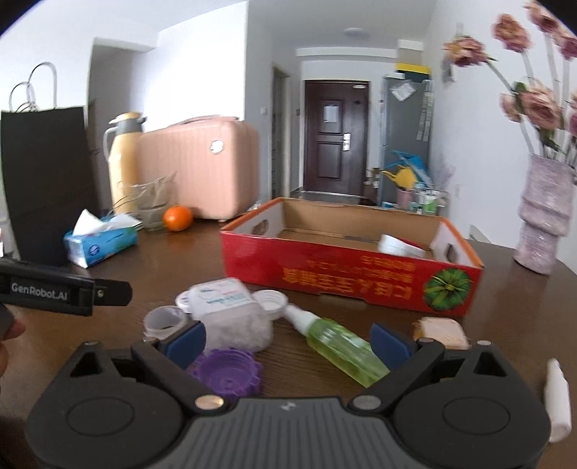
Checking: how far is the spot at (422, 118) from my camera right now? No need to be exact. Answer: It's 2385 mm away.
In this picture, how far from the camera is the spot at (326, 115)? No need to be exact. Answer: About 4233 mm from the camera.
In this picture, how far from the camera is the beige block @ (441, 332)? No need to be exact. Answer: It's about 213 mm away.
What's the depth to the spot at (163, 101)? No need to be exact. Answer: Approximately 2671 mm.
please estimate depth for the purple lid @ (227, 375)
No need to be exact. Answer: Close to 194 mm.
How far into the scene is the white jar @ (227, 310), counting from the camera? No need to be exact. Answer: The depth is 228 mm.
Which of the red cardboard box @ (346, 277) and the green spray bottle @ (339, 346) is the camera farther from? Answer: the red cardboard box
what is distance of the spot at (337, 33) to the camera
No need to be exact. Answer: It's about 2836 mm away.
